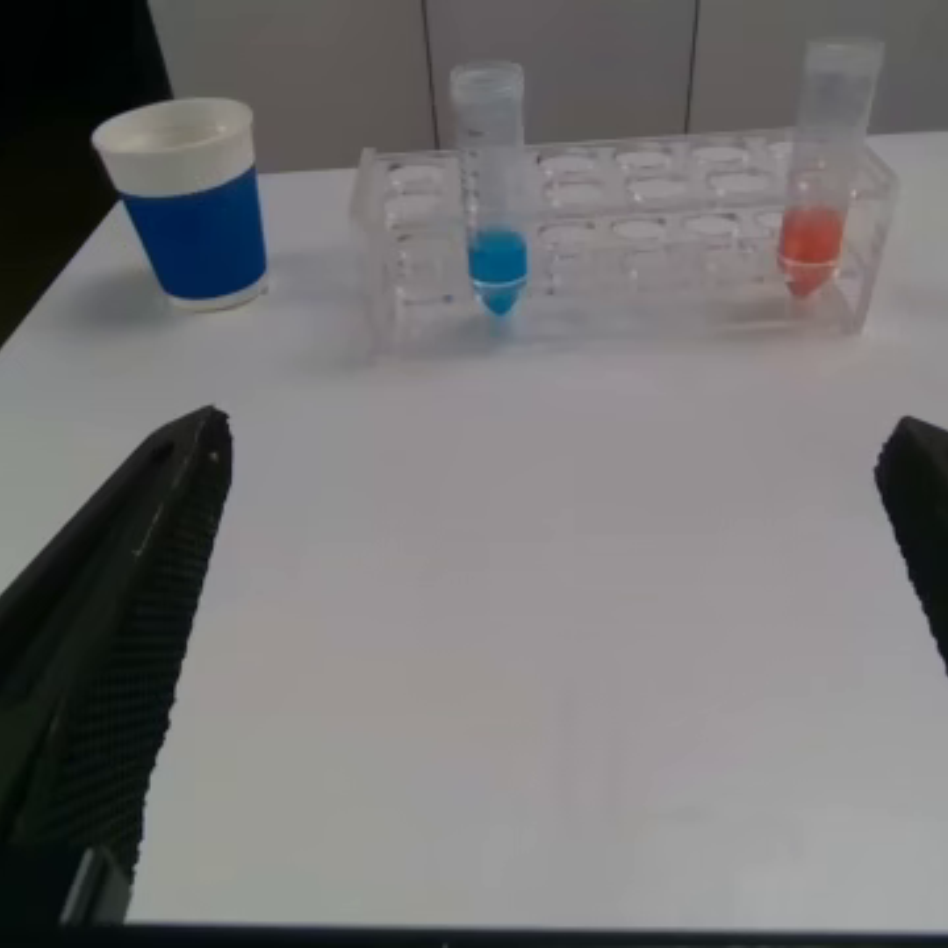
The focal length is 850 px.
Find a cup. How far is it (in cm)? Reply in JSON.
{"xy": [164, 188], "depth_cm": 40.9}
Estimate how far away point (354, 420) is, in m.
0.381
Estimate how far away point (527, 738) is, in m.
0.256
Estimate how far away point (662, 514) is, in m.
0.324
